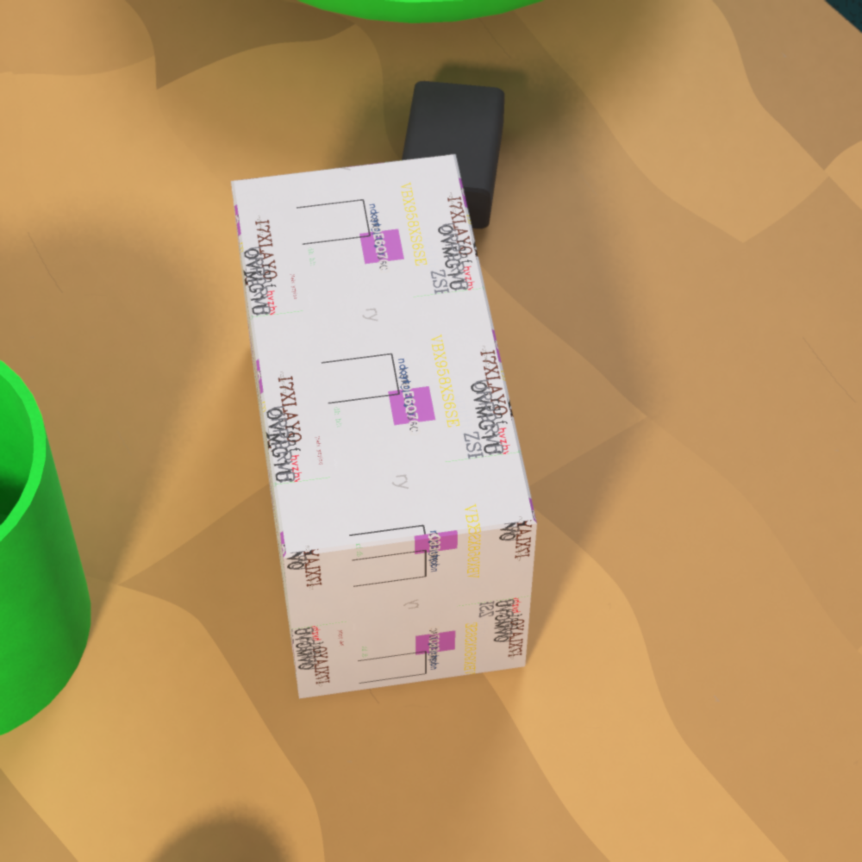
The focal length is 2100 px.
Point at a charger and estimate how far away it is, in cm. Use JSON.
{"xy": [462, 134], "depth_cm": 66.4}
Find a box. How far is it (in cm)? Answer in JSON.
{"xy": [384, 427], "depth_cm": 53.2}
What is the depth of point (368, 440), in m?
0.529
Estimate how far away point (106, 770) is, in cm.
56.2
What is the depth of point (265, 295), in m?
0.555
